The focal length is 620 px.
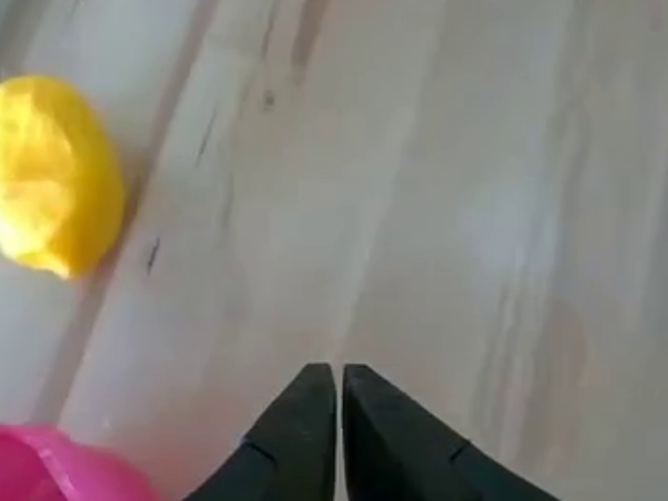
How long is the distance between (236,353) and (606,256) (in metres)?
0.131

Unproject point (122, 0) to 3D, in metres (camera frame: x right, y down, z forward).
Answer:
(-0.087, -0.102, 0.253)

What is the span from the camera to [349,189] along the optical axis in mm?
227

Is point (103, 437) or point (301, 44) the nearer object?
point (103, 437)

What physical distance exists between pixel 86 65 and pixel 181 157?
0.192 feet

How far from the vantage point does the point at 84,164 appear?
192 millimetres

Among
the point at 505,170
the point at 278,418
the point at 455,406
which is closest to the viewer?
the point at 278,418

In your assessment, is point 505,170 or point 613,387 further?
point 505,170

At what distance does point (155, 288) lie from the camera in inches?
8.65

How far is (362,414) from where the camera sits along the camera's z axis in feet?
0.276

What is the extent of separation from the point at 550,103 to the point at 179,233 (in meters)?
0.143

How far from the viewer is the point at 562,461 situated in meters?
0.200

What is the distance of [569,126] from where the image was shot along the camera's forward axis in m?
0.231

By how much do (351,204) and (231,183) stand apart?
4.5 cm

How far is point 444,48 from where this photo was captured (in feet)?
0.791

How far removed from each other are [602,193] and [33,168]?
190 millimetres

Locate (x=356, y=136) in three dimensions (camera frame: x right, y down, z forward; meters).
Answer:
(0.008, -0.042, 0.233)

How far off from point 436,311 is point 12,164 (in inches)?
5.73

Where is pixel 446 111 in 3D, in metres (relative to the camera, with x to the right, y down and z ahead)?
(0.041, -0.051, 0.234)

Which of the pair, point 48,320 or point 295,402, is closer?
point 295,402

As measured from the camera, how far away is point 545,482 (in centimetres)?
19.8

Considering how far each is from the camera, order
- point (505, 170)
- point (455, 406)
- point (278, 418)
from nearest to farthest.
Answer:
point (278, 418) < point (455, 406) < point (505, 170)

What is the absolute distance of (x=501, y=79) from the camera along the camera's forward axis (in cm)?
23.7
